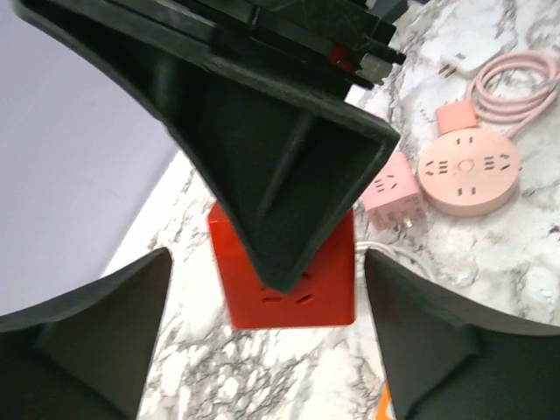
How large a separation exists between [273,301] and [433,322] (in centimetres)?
8.3

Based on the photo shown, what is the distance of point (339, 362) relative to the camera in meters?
0.374

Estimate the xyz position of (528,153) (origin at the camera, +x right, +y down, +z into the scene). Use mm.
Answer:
(275, -68, 380)

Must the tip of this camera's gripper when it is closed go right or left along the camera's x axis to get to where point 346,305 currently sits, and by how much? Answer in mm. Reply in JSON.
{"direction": "right", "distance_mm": 35}

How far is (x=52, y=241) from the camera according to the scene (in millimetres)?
555

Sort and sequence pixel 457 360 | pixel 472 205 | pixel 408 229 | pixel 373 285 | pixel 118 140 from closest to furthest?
pixel 457 360 → pixel 373 285 → pixel 472 205 → pixel 408 229 → pixel 118 140

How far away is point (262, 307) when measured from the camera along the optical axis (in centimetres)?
15.6

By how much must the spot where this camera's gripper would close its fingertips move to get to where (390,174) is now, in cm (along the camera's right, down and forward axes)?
(12.6, -6.3, 23.0)

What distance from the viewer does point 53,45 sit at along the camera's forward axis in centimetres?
49.5

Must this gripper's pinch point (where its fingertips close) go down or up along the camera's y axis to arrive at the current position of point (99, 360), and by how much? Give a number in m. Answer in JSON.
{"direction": "down", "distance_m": 0.020}

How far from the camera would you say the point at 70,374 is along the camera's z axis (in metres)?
0.079

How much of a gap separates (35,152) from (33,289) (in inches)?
8.69

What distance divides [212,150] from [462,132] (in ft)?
1.230

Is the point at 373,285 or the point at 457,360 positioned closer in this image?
the point at 457,360

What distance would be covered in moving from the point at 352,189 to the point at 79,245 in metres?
0.616

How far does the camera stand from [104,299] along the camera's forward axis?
3.69 inches

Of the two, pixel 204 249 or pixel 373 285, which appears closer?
pixel 373 285

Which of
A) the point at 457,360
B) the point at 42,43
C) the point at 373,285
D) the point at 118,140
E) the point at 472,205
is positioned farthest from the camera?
the point at 118,140

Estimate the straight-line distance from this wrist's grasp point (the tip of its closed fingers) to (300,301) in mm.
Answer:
25

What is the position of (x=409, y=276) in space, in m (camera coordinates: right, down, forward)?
(0.041, 0.020, 0.110)

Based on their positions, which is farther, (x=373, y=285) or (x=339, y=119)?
(x=373, y=285)

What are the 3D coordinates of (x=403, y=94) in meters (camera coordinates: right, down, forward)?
(0.176, -0.174, 0.495)

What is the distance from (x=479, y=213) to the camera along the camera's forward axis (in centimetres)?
36.7

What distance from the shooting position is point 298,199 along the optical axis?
117mm

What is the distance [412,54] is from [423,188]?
0.255 m

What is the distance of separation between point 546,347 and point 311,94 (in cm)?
7.0

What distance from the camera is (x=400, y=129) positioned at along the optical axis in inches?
18.54
